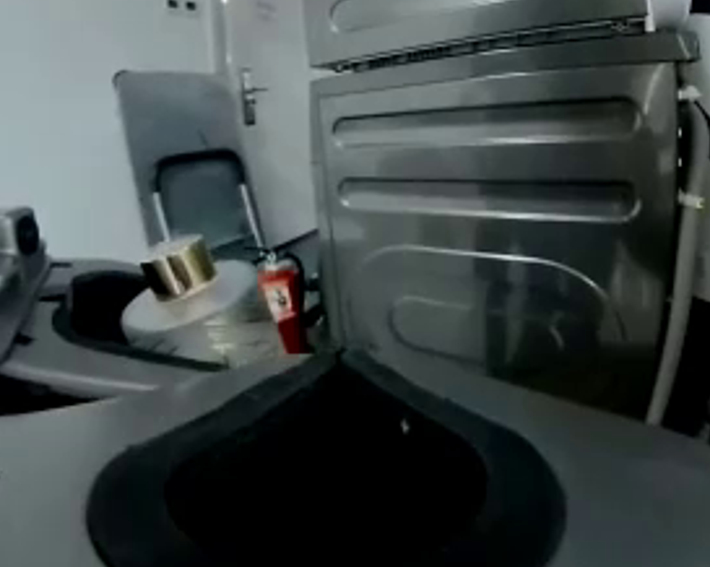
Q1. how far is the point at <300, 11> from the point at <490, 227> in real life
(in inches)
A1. approx. 96.5 inches

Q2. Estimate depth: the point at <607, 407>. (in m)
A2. approx. 0.497 metres

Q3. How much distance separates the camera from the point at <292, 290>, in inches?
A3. approx. 40.9 inches

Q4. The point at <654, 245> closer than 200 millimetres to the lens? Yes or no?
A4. no

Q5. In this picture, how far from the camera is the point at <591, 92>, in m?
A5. approx. 0.355 metres

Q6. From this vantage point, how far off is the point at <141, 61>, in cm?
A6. approx. 147.9 centimetres

